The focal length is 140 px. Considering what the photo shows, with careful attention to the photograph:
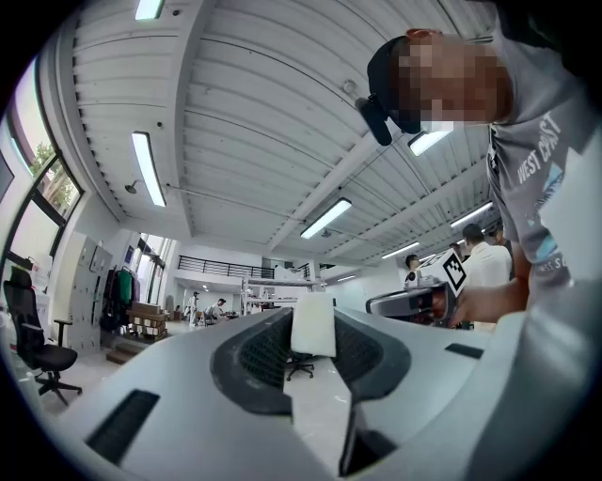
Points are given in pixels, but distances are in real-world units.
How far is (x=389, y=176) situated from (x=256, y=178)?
1985 mm

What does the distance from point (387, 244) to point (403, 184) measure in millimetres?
2763

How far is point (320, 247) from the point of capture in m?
4.208

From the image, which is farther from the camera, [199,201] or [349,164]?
[199,201]

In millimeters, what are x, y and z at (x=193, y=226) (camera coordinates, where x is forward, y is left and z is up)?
(2711, 2470, 290)

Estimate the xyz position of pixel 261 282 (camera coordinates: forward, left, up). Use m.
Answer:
(3.001, 0.924, -0.941)

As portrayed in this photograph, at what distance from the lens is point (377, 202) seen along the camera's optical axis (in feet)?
8.044

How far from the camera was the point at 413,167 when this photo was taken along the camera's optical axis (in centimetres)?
170.3

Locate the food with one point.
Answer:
[313, 325]

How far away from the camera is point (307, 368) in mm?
2207

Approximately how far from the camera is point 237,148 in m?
1.415

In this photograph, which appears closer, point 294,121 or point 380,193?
point 294,121

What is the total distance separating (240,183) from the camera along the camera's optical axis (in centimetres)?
190.3

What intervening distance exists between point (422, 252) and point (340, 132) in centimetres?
609.8

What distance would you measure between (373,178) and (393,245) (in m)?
3.455

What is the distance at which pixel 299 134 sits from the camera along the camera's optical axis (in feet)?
4.428

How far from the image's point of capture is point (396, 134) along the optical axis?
4.219 ft

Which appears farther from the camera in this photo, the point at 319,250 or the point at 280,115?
the point at 319,250
